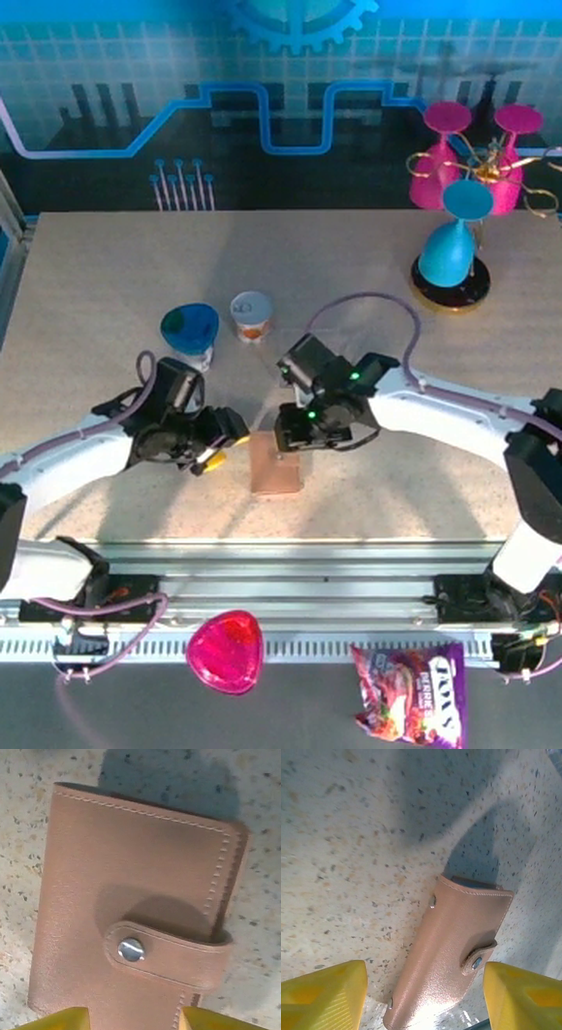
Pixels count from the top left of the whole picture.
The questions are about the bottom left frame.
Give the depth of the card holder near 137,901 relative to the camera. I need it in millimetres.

Around 140 mm.

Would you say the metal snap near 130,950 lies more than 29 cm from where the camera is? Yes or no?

No

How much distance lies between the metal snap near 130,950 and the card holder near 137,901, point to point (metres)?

The distance is about 0.019 m.

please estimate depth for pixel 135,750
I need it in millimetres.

Approximately 148 mm.

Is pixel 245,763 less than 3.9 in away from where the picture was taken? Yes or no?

No

